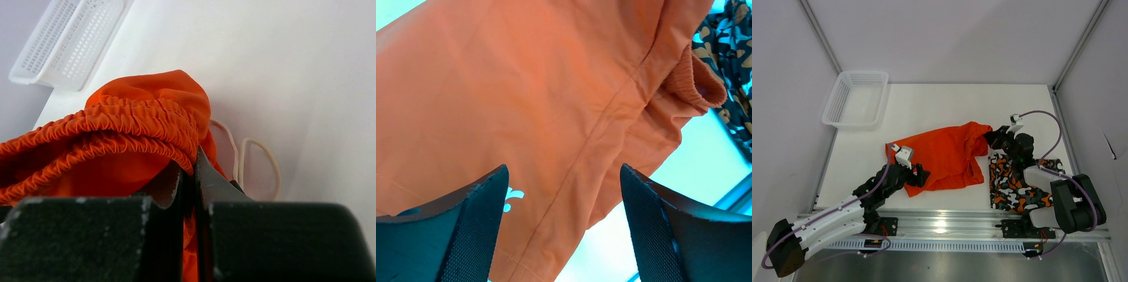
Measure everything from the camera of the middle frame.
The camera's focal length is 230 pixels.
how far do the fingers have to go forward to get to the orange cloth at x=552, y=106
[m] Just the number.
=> 0.094
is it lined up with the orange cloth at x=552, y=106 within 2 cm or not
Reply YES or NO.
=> NO.
